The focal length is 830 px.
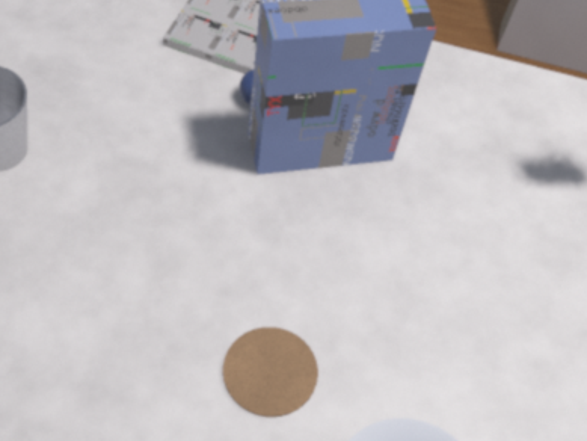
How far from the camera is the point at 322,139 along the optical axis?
907 millimetres

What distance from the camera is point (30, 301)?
825mm

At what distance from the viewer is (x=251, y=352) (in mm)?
814

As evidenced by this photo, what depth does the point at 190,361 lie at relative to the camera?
2.648ft

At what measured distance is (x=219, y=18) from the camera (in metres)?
1.05

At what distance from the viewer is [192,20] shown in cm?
104.2

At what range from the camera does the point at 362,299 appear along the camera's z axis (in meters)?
0.86

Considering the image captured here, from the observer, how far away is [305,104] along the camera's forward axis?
0.85 meters

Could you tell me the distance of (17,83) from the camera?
875 millimetres
